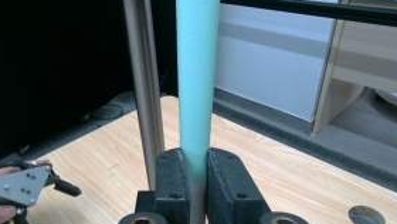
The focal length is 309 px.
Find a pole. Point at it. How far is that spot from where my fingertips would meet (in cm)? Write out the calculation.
Where the fingertips would meet: at (192, 172), depth ≈ 11.2 cm
Pole: at (145, 84), depth ≈ 22.2 cm
Forward = object depth − fingertip depth = 22.2 − 11.2 = 11.0 cm
Right of the fingertips ≈ -2.5 cm
Down from the fingertips ≈ -5.7 cm
Distance = √(forward² + right² + down²) = √(11.0² + (-2.5)² + (-5.7)²) = 12.6 cm
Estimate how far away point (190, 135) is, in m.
0.10
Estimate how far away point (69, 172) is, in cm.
62.2
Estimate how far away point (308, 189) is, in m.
0.53
